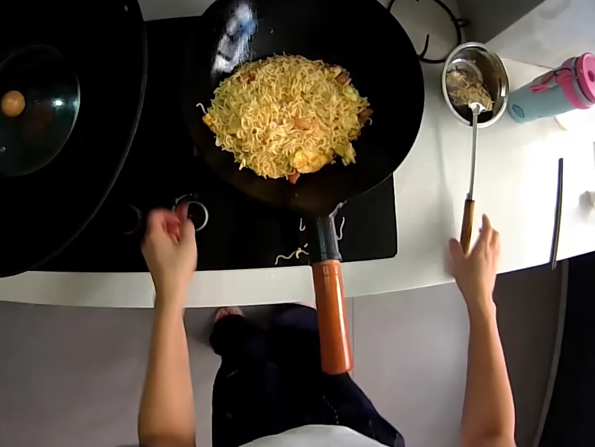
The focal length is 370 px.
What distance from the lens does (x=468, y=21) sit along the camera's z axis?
578 mm

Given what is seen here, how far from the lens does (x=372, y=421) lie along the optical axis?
1.846ft

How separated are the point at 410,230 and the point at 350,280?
0.13m

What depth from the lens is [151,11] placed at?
0.36 metres

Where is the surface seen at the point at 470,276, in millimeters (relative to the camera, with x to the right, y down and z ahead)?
(268, 85, 518)

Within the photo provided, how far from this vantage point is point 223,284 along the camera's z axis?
0.54 m

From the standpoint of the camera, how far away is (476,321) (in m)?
0.47

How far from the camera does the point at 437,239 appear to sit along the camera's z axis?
60.0 cm

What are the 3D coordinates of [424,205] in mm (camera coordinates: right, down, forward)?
(219, -28, 603)

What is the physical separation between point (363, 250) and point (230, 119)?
297mm

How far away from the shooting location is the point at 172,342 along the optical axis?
42.3cm

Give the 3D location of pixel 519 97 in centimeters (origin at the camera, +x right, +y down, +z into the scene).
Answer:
(42.8, -22.9, 57.3)

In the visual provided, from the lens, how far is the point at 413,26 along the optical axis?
58.9cm

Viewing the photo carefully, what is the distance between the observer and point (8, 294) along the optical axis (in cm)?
49.1

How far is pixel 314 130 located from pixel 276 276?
233 millimetres
